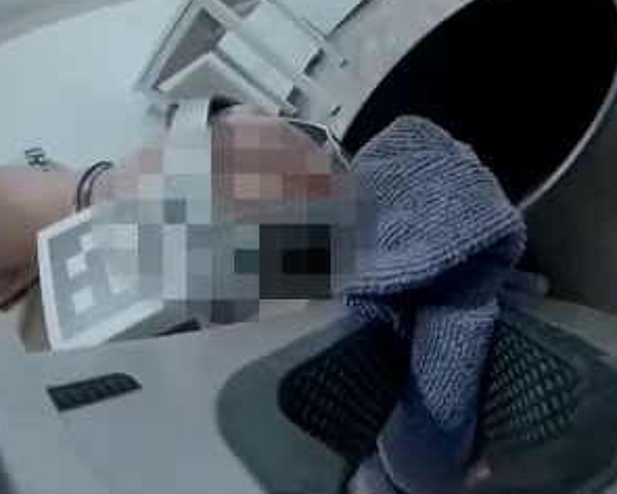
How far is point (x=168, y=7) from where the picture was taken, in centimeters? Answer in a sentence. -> The estimated depth of point (x=168, y=7) from the camera is 189.4 cm.
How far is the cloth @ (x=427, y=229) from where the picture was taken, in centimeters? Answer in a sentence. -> The estimated depth of the cloth @ (x=427, y=229) from the camera is 8.5 cm.
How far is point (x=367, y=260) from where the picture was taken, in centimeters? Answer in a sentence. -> The estimated depth of point (x=367, y=260) from the camera is 9.5 cm.
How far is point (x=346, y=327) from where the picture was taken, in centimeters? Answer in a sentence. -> The estimated depth of point (x=346, y=327) from the camera is 9.2 cm.
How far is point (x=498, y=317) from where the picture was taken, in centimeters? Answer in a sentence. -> The estimated depth of point (x=498, y=317) from the camera is 8.3 cm.
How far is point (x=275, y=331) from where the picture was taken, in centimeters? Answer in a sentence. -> The estimated depth of point (x=275, y=331) from the camera is 9.1 cm.
